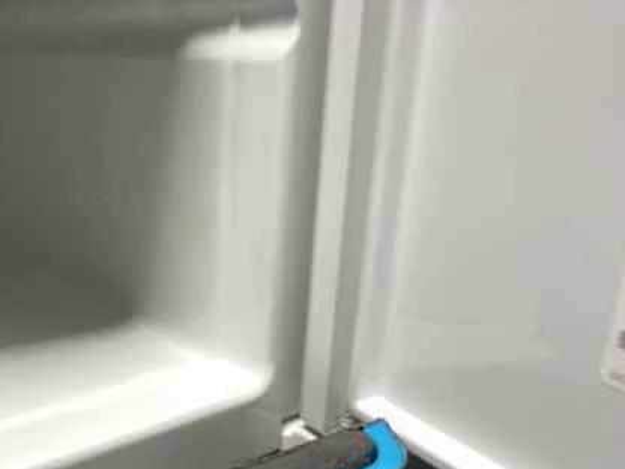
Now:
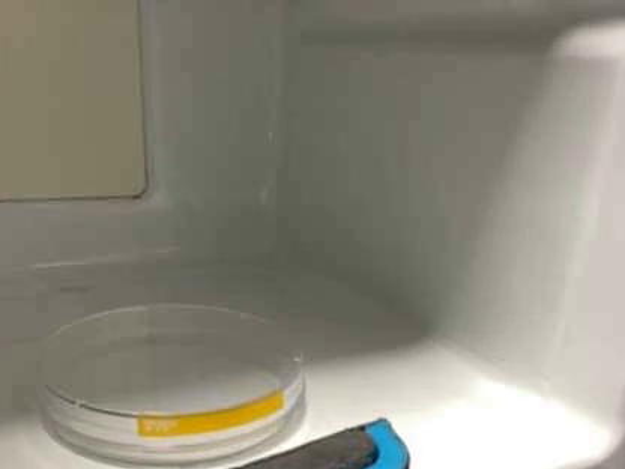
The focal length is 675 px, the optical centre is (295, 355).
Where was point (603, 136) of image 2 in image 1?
[223, 126]
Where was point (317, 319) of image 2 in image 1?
[25, 310]
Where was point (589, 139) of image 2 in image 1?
[215, 129]
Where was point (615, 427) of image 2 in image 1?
[266, 367]
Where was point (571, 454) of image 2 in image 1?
[230, 395]
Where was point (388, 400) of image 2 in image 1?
[76, 370]
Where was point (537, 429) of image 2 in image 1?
[206, 380]
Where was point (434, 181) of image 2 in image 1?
[116, 174]
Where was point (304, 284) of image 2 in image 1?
[19, 282]
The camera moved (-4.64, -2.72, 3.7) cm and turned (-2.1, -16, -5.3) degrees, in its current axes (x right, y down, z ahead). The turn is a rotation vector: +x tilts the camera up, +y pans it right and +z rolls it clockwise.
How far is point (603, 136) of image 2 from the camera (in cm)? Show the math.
Match in image 1: (223, 126)
Lens distortion: small
Corrected for the turn = (223, 126) rotated by (2.1, 16, 5.3) degrees = (436, 98)
Disparity in x = 436 - 603 = -167 px
Pixels from centre = 436 - 295 = 141 px
Depth = (focal length · move right - pixels from centre · move ahead) / disparity = (675 · (-4.64) - 141 · 3.7) / (-167) = (-3132 - 521.7) / (-167) = -3653.7 / (-167) = 21.9 cm
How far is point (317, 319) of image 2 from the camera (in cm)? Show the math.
Match in image 1: (25, 310)
Lens distortion: small
Corrected for the turn = (25, 310) rotated by (2.1, 16, 5.3) degrees = (232, 274)
Disparity in x = 232 - 317 = -85 px
Pixels from centre = 232 - 295 = -63 px
Depth = (focal length · move right - pixels from centre · move ahead) / disparity = (675 · (-4.64) - (-63) · 3.7) / (-85) = (-3132 - (-233.1)) / (-85) = -2898.9 / (-85) = 34.1 cm
